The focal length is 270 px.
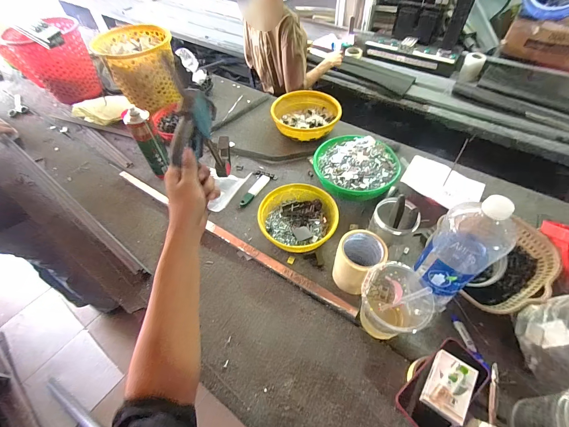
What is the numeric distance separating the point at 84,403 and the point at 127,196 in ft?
4.531

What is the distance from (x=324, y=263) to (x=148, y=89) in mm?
796

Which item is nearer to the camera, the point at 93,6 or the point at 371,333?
the point at 371,333

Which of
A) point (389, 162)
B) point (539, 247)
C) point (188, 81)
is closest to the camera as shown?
point (539, 247)

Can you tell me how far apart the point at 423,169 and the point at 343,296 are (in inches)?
16.87

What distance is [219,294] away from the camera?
0.609 m

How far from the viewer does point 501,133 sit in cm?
106.4

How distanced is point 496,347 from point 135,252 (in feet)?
2.627

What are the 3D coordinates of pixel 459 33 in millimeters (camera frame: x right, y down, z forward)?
(800, -823, 1244)

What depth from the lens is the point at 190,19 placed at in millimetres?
1792

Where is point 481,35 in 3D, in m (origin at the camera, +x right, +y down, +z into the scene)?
(0.935, -0.847, 1.292)

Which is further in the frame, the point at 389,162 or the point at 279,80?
the point at 279,80

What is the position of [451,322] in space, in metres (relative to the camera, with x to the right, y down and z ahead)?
(0.332, 0.218, 0.542)

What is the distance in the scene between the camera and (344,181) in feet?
2.300

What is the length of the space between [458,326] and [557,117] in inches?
40.65

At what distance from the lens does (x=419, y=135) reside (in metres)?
1.403

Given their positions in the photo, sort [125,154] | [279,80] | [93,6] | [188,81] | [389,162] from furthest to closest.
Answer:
1. [93,6]
2. [279,80]
3. [188,81]
4. [125,154]
5. [389,162]

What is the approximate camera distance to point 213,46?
5.375 feet

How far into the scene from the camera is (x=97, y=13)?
82.06 inches

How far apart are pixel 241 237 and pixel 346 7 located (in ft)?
4.767

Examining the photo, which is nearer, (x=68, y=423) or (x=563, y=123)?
(x=563, y=123)

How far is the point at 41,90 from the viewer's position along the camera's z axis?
40.79 inches

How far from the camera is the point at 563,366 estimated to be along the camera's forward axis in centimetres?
40.7
